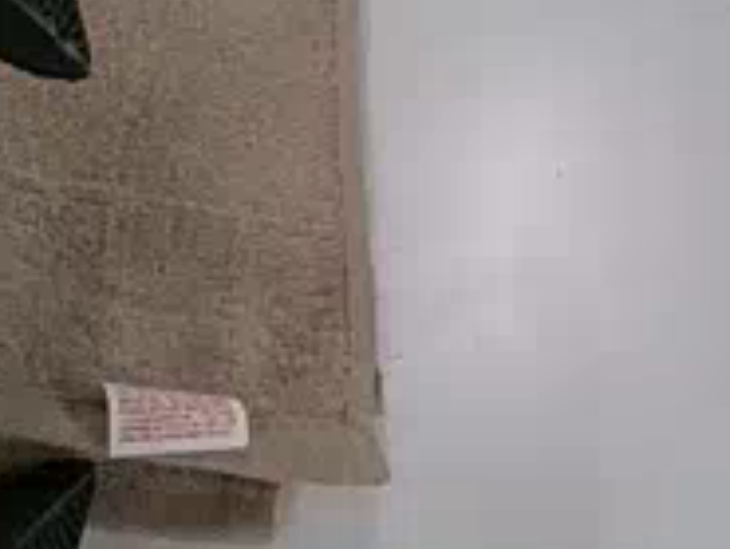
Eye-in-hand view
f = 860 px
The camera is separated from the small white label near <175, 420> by 6.9 inches.
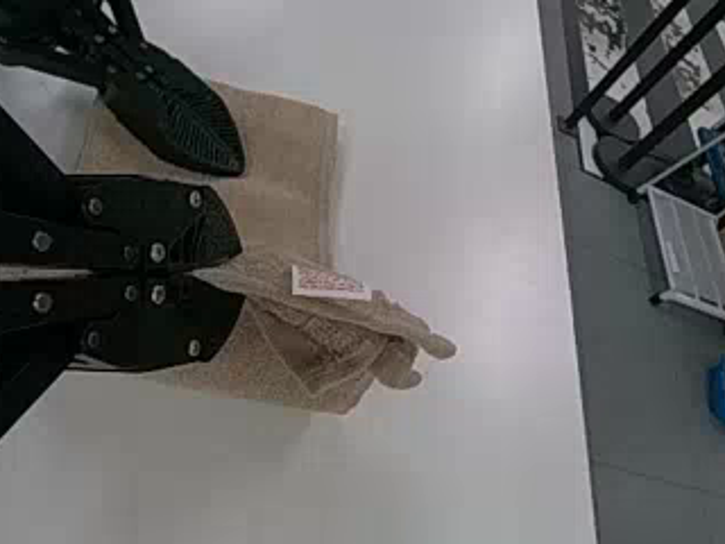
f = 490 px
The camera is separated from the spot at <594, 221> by 72.5 inches.
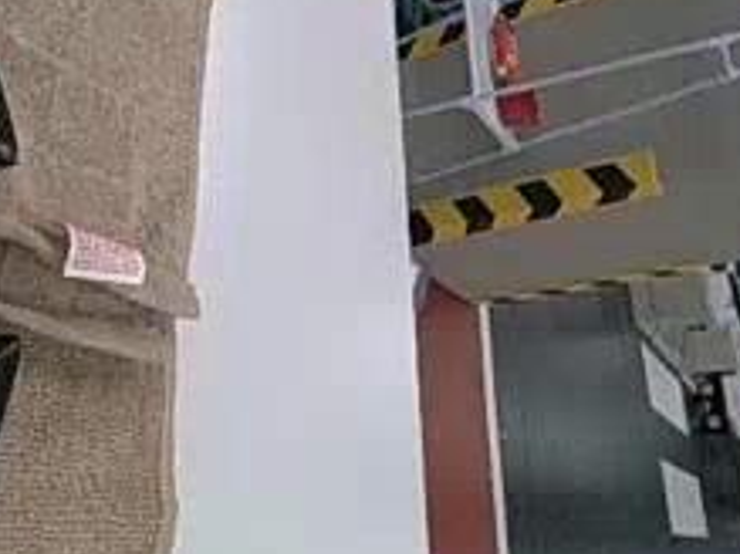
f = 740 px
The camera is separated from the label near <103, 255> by 8.2 inches.
